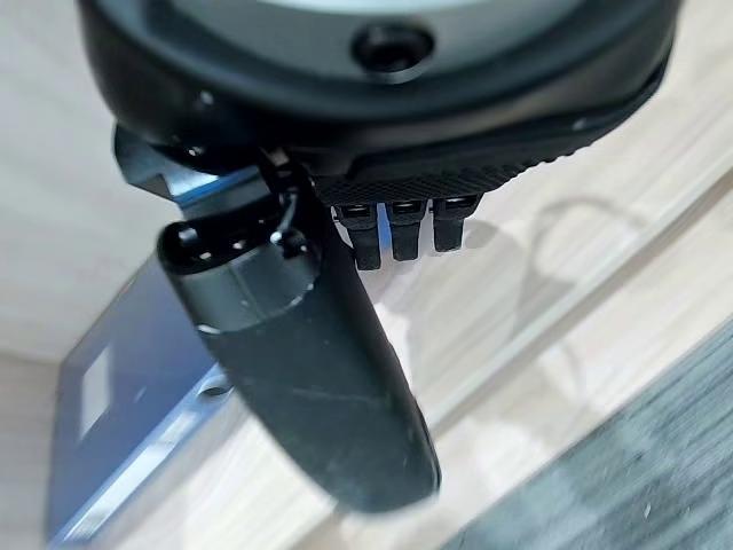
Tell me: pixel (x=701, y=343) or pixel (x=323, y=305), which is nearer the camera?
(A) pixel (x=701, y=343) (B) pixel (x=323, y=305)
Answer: (B)
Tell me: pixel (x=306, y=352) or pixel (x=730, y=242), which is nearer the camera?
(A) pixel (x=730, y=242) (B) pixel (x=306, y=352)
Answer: (B)
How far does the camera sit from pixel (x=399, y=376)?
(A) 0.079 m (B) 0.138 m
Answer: (A)
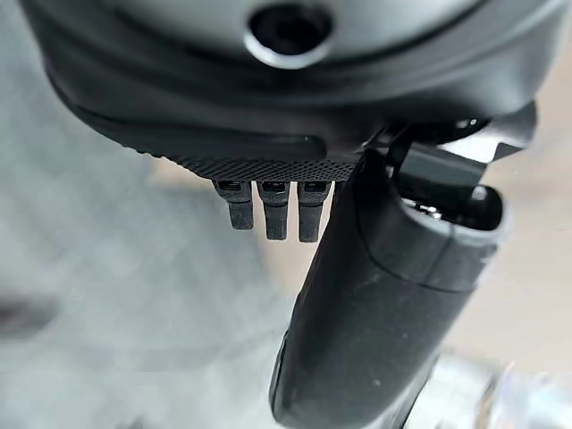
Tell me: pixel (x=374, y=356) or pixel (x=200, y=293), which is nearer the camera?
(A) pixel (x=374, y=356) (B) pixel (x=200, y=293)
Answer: (A)
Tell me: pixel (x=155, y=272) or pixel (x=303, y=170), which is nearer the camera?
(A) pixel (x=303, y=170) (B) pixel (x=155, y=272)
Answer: (A)
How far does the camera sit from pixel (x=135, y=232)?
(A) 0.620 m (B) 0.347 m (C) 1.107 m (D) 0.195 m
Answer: (A)
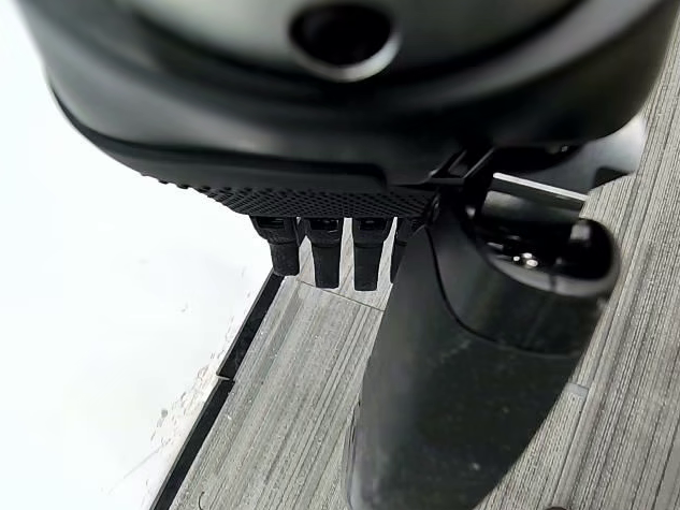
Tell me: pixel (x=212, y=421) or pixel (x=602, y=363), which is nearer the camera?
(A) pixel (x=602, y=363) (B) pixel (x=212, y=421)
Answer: (A)
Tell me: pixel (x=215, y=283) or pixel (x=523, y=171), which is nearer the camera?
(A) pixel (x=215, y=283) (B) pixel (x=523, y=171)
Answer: (B)
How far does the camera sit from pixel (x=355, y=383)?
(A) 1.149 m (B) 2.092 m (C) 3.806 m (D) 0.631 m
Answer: (D)
